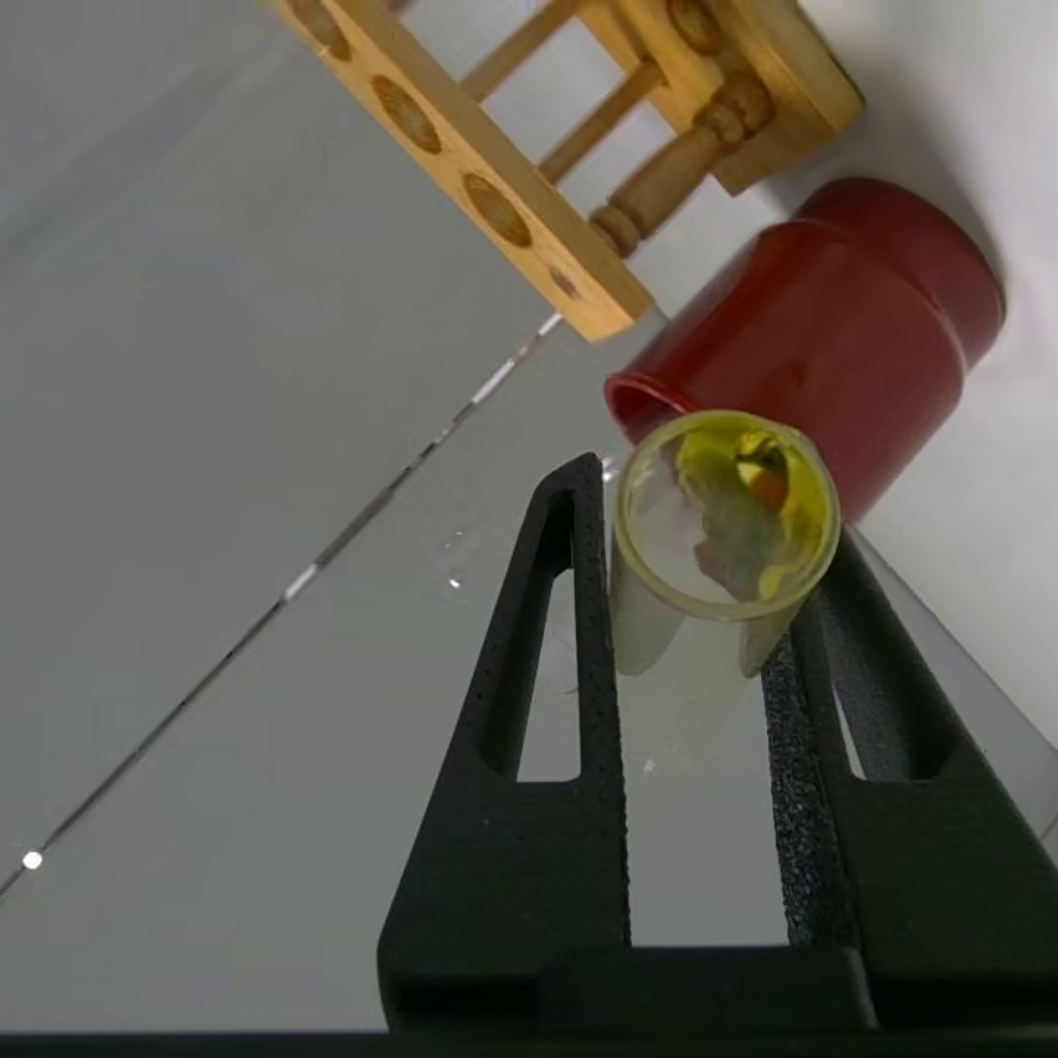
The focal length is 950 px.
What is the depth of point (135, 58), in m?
0.385
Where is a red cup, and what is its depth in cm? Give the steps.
Location: (833, 332)
Edges: (728, 264), (912, 456)
Span in pixels = √((912 - 728)² + (456 - 264)²) = 266 px
Actual span ≈ 7.3 cm
Distance from the camera = focal length × actual span / span in pixels = 950 × 7.3 / 266 = 26.1 cm
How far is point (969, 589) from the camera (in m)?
0.450
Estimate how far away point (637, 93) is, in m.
0.270
